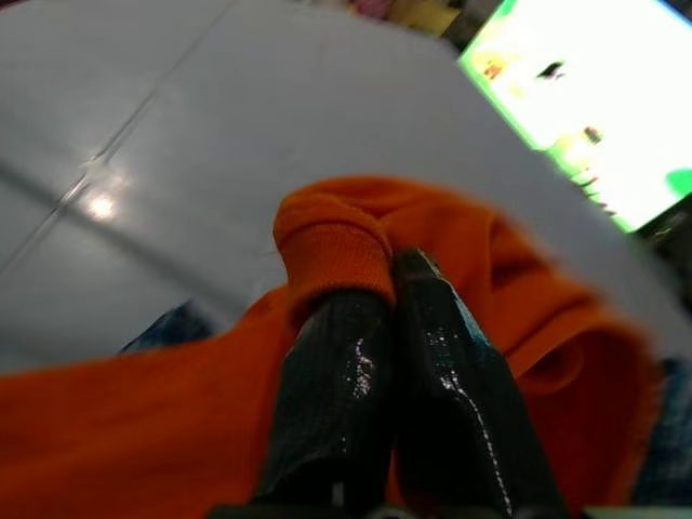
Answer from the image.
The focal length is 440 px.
range to the point at (11, 295) (cm) ... 18
range to the point at (92, 135) (cm) ... 25
range to the point at (146, 98) (cm) ... 29
range to the point at (41, 205) (cm) ... 21
range to the point at (58, 345) (cm) ... 18
range to the point at (78, 182) (cm) ... 23
the point at (35, 50) range from camera (cm) ... 27
